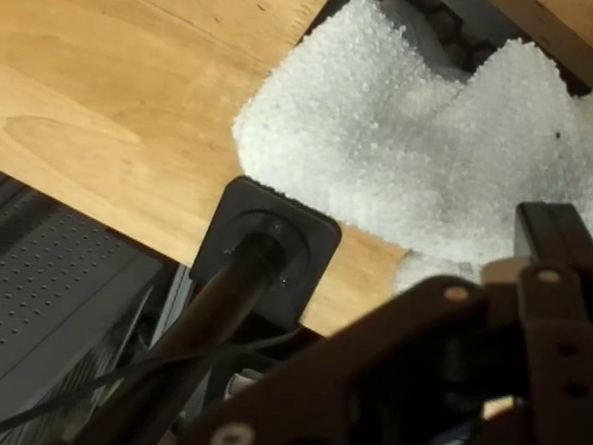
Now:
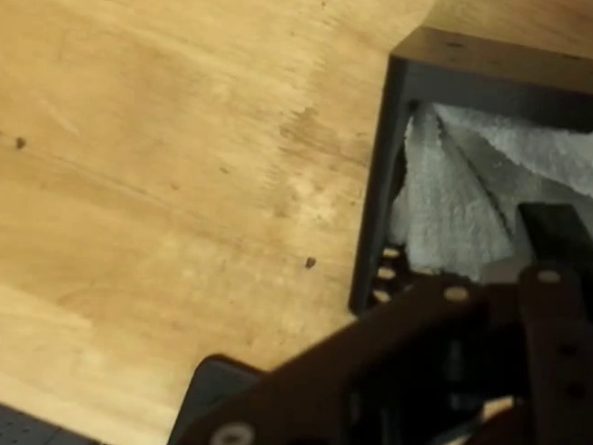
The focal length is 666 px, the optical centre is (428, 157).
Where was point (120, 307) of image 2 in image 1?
[165, 126]
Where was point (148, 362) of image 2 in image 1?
[186, 178]
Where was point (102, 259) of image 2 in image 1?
[152, 81]
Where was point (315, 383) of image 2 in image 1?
on the gripper
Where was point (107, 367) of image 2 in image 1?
[152, 179]
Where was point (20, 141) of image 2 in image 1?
out of view
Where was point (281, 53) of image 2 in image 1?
out of view
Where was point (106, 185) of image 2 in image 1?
[159, 14]
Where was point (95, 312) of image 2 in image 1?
[144, 129]
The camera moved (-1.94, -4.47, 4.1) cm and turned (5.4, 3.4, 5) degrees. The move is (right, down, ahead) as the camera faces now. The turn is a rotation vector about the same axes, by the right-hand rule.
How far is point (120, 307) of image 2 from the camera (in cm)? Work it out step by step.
In image 1: (165, 126)
Lens distortion: small
With the camera's turn undone = (165, 126) rotated by (-5.4, -3.4, -5) degrees = (119, 214)
Shift in y = 214 − 307 = -93 px
Pixels from centre = 214 − 157 = 57 px
Depth = (focal length × move down − pixels from centre × move ahead) ÷ shift = (666 × (-4.47) − 57 × 4.1) ÷ (-93) = (-2977.02 − 233.7) ÷ (-93) = -3210.72 ÷ (-93) = 34.5 cm
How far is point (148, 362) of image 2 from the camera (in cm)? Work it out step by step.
In image 1: (186, 178)
Lens distortion: small
With the camera's turn undone = (186, 178) rotated by (-5.4, -3.4, -5) degrees = (143, 266)
Shift in y = 266 − 362 = -96 px
Pixels from centre = 266 − 157 = 109 px
Depth = (focal length × move down − pixels from centre × move ahead) ÷ shift = (666 × (-4.47) − 109 × 4.1) ÷ (-96) = (-2977.02 − 446.9) ÷ (-96) = -3423.92 ÷ (-96) = 35.7 cm
